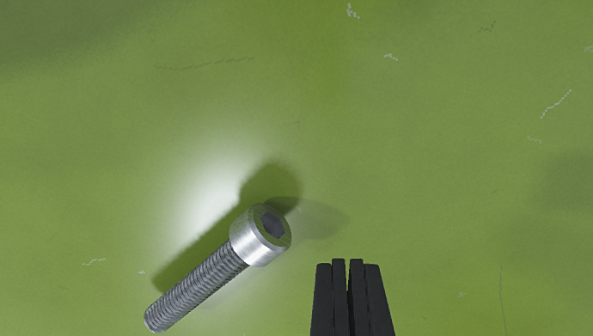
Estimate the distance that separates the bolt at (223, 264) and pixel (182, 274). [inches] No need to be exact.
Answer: Straight line: 1 inch.
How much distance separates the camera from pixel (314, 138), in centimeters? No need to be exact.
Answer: Roughly 12 centimeters.
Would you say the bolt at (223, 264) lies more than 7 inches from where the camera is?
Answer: No.
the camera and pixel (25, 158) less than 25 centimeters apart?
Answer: Yes.
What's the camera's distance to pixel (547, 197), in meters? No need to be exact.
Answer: It's roughly 0.13 meters from the lens.
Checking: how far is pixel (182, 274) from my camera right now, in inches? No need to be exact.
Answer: The depth is 6 inches.
